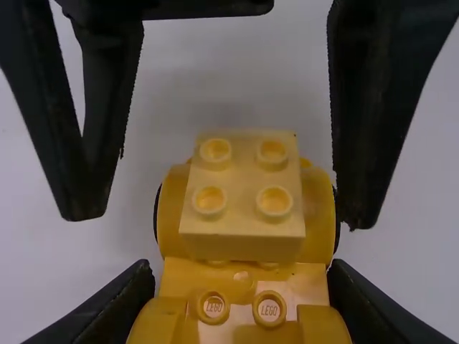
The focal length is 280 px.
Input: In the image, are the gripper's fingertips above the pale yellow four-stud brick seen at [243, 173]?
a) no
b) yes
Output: a
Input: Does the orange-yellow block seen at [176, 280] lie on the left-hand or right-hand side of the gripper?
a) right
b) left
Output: b
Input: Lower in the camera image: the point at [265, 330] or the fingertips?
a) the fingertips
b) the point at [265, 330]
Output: b
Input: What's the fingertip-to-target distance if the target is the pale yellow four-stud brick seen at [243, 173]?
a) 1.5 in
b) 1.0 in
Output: a
